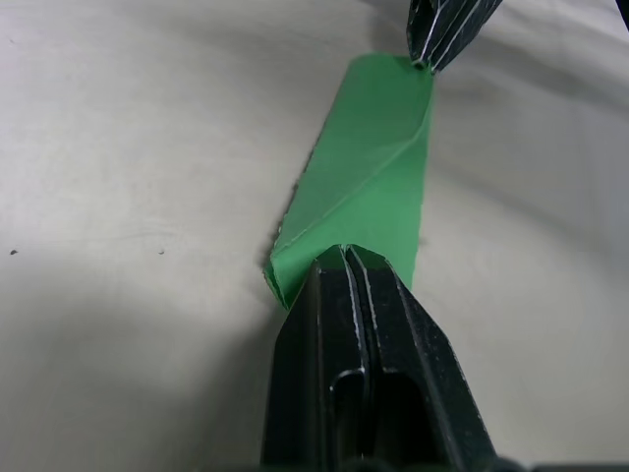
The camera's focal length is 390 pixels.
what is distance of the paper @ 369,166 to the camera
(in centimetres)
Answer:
12.2 centimetres.
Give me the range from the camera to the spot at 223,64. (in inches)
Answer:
5.5 inches.
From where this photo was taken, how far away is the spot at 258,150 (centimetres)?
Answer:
11.8 centimetres.
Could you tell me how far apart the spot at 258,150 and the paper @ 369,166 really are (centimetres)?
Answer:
3.4 centimetres.
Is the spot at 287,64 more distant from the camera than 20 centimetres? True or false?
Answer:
False.
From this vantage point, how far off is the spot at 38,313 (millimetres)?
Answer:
80 millimetres.
